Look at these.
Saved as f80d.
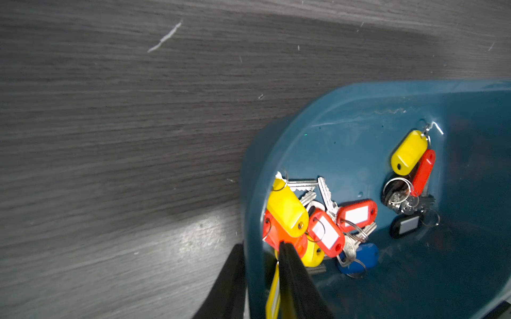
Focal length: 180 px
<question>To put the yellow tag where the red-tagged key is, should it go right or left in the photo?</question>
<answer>left</answer>
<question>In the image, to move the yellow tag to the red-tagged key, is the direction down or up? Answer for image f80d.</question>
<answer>down</answer>
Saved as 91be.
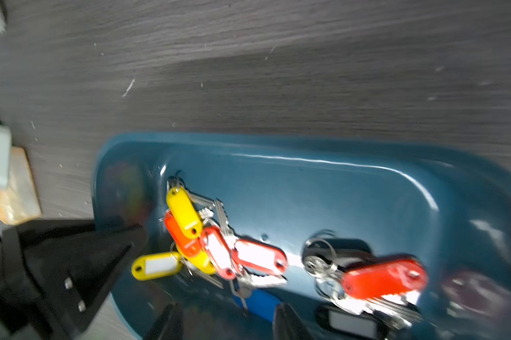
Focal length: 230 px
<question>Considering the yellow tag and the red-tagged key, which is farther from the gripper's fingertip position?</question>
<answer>the yellow tag</answer>
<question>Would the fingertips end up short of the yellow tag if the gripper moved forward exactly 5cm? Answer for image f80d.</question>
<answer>yes</answer>
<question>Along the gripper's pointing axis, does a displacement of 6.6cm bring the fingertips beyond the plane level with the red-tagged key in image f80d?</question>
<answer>yes</answer>
